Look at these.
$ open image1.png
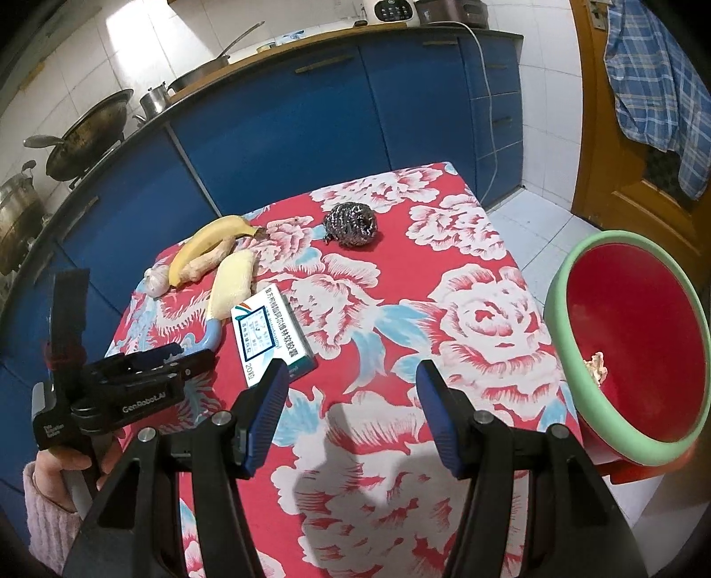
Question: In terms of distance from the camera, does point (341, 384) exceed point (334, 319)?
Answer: no

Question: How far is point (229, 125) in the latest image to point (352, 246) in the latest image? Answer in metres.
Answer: ~0.437 m

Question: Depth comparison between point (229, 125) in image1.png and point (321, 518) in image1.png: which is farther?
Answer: point (229, 125) in image1.png

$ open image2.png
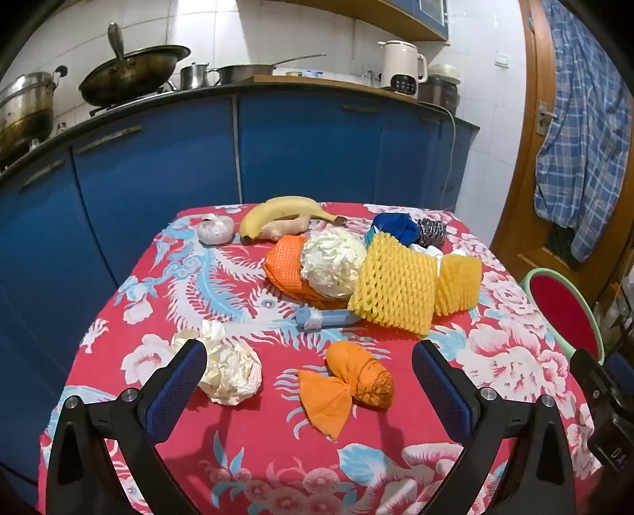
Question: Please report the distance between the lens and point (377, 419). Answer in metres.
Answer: ~0.147 m

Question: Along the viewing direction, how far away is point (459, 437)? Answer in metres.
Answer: ~0.054 m

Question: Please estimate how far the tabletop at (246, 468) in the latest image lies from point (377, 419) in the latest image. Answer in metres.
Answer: ~0.097 m

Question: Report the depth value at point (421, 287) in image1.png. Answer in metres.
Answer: ~0.214 m

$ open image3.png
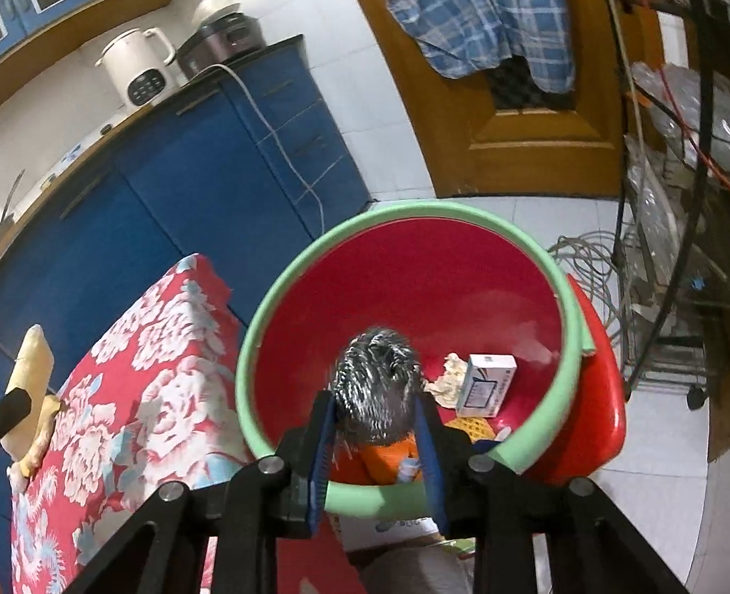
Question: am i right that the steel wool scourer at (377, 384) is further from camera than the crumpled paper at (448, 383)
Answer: no

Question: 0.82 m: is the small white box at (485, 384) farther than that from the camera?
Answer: no

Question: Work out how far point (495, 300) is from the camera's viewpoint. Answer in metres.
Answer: ~0.297 m

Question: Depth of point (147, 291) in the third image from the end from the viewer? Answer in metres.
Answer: ~0.319 m

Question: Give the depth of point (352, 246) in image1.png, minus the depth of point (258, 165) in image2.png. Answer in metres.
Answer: -0.276 m

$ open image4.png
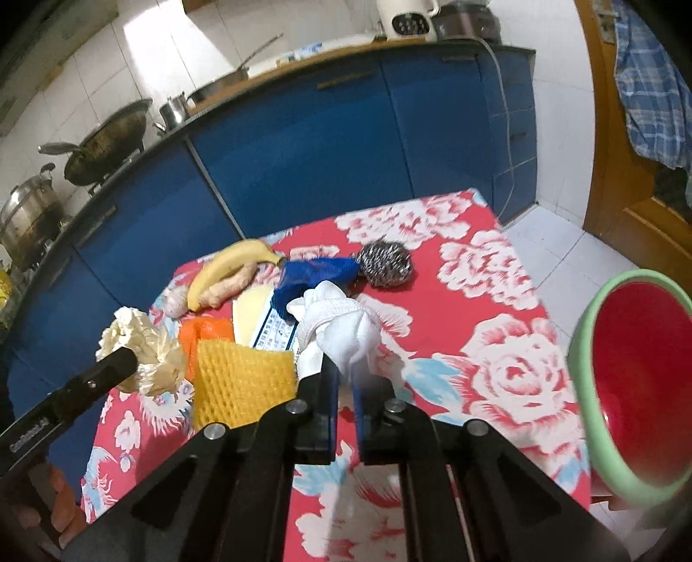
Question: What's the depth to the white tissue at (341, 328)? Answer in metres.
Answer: ~0.119 m

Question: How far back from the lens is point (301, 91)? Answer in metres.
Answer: ~0.446 m

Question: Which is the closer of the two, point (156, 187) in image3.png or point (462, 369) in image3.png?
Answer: point (462, 369) in image3.png

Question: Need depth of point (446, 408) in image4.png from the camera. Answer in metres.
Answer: ~0.156 m

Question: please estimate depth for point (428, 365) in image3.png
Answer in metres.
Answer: ~0.418 m

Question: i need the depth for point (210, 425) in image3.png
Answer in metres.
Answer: ~0.190 m

